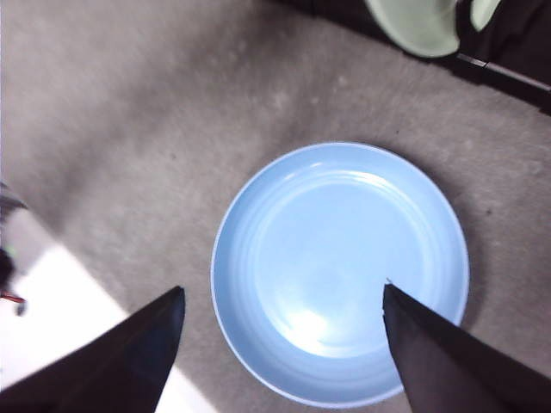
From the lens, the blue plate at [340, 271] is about 12.2 in away.
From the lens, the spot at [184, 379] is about 13.5 in away.
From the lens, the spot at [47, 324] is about 16.3 in away.
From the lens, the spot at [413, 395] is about 3.9 in away.
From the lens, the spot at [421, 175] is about 11.3 in away.
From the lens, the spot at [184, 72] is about 17.2 in away.
